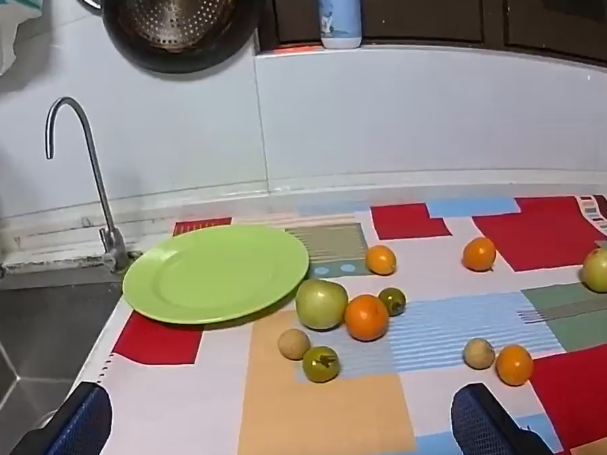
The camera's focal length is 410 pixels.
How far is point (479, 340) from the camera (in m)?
0.317
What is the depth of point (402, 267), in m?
0.477
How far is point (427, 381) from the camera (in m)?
0.318
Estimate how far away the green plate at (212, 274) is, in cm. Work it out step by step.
True size ≈ 21.9 cm
Edges: (122, 289), (308, 258)
Apparent size = √((308 - 122)² + (289 - 258)²) = 189 px
Depth = focal length · true size / apparent size = 410 · 21.9 / 189 = 47.5 cm
